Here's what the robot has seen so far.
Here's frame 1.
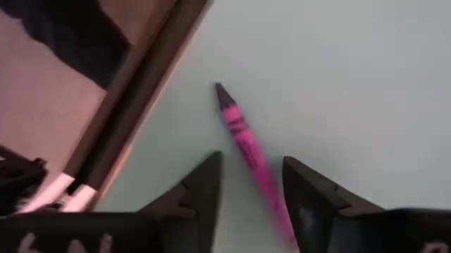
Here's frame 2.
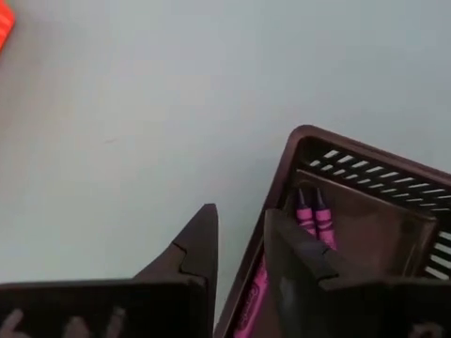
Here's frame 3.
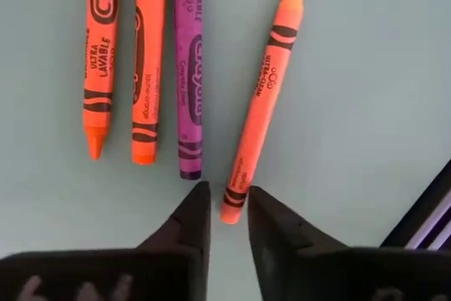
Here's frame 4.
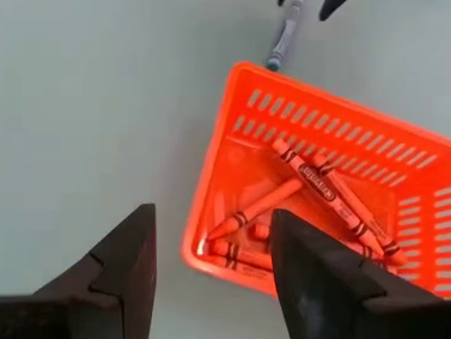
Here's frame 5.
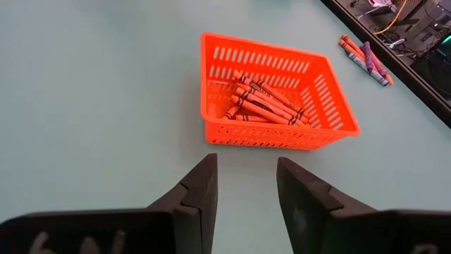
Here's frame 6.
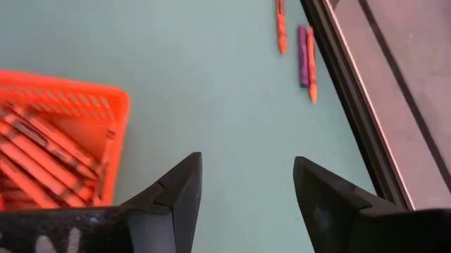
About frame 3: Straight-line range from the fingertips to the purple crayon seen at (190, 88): 4.7 centimeters.
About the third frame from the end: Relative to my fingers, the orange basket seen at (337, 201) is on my right.
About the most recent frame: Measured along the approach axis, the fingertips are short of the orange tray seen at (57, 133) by 6.6 centimeters.
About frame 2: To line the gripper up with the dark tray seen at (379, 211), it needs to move 8.5 centimeters to the right.
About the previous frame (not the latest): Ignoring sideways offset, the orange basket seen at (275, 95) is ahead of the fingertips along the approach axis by 16.9 centimeters.
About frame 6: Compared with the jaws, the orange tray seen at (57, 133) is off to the left.
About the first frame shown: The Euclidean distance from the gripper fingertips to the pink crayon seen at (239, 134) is 1.6 centimeters.
